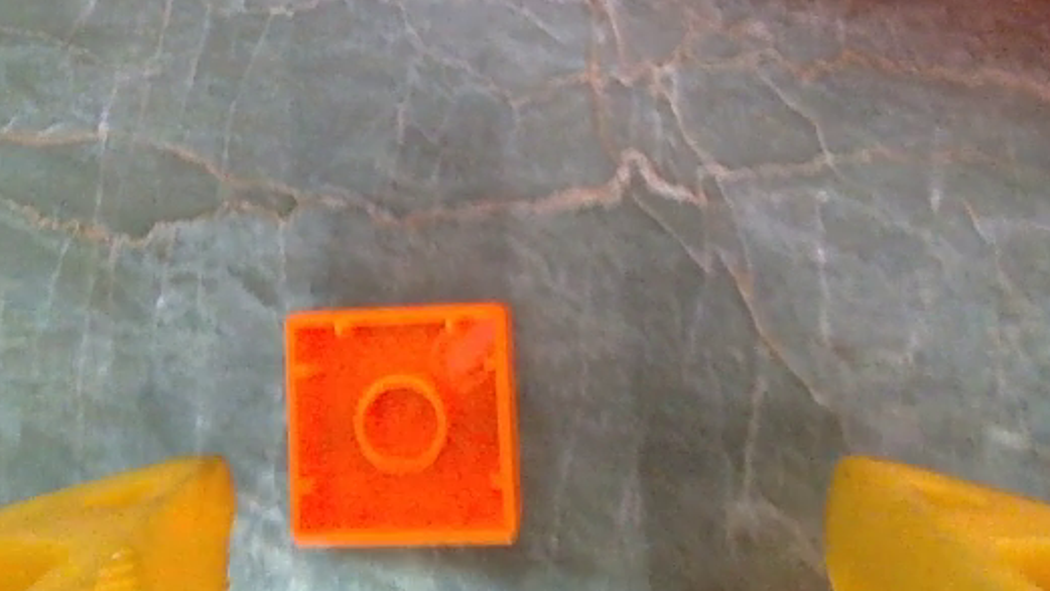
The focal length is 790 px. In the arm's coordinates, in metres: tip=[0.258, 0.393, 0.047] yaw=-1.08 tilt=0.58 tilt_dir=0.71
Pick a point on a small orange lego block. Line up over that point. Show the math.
Small orange lego block: at (402, 392)
Where the gripper would land: (555, 449)
Gap right in the image ≈ -0.021 m
Gap up in the image ≈ 0.009 m
Image right, in the arm's axes = (cos(yaw), sin(yaw)) = (cos(-1.08), sin(-1.08)) = (0.471, -0.882)
Image up, in the arm's axes = (-sin(yaw), cos(yaw)) = (0.882, 0.471)
Move = gap right * image right + gap up * image up = -0.021 * (0.471, -0.882) + 0.009 * (0.882, 0.471) = (-0.002, 0.023) m
Goal = tip + move = (0.258, 0.393) + (-0.002, 0.023) = (0.256, 0.416) m
Distance to move = sqrt((-0.002)^2 + 0.023^2) = 0.023 m
Lined up to begin with (within 0.02 m)? 0.023 >= 0.02, so no
